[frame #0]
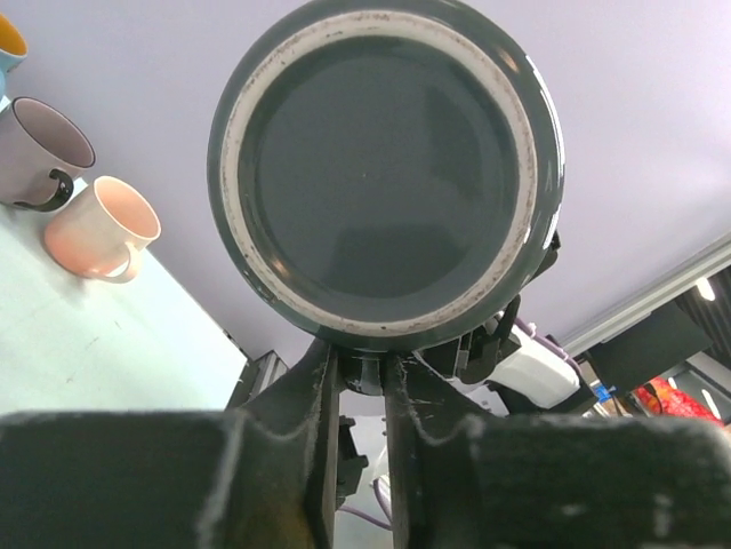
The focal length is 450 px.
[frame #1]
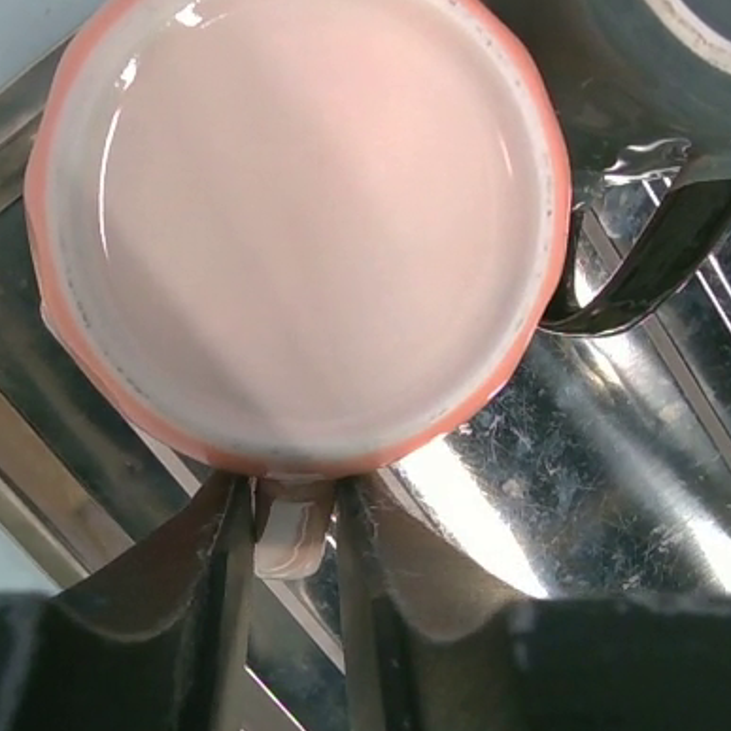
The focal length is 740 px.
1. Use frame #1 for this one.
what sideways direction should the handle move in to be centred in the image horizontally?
left
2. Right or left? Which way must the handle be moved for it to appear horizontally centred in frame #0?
right
